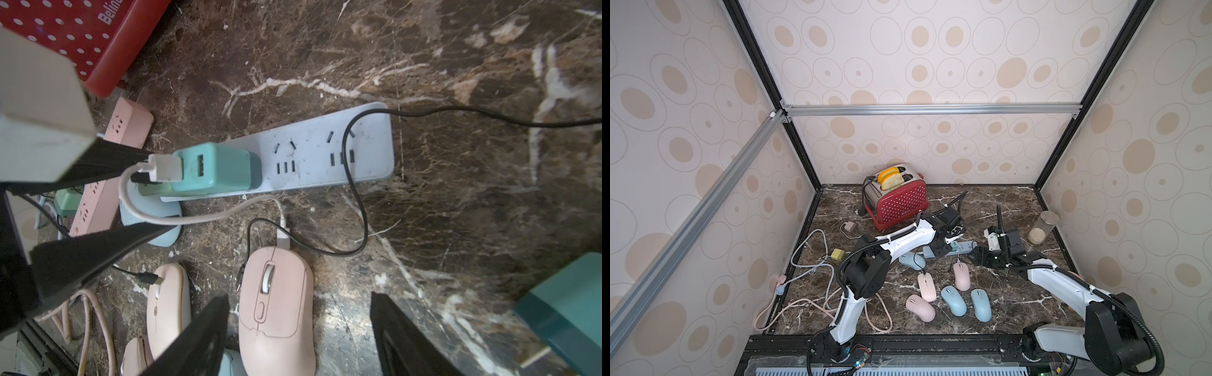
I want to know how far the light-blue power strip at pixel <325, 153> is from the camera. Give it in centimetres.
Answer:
The camera is 14.2 centimetres from the light-blue power strip at pixel <325, 153>.
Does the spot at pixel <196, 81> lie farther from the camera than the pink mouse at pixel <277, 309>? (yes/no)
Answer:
yes
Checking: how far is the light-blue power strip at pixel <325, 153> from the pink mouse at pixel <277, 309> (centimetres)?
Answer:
About 10.7 centimetres, straight-line.
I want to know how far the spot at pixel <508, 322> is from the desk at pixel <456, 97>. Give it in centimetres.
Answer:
Roughly 12.6 centimetres.
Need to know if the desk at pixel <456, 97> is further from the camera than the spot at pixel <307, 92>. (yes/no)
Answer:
no
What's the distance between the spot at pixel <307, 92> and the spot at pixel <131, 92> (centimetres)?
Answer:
That's roughly 30.5 centimetres.
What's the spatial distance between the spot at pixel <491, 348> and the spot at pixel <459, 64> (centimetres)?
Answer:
Roughly 15.9 centimetres in a straight line.
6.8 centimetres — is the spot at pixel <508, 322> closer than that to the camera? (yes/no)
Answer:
no
